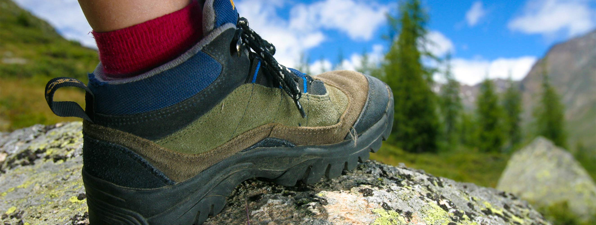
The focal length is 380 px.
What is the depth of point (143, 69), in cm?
29.8
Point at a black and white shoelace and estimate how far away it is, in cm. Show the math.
Pixel: (269, 60)
Edges: (237, 23), (305, 116)
Apparent size = √((305 − 237)² + (116 − 23)²) = 115 px
Real size ≈ 10.5 cm
Distance from the camera = focal length × real size / apparent size = 380 × 10.5 / 115 = 34.7 cm
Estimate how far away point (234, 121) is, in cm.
33.7
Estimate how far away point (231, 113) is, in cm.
33.2
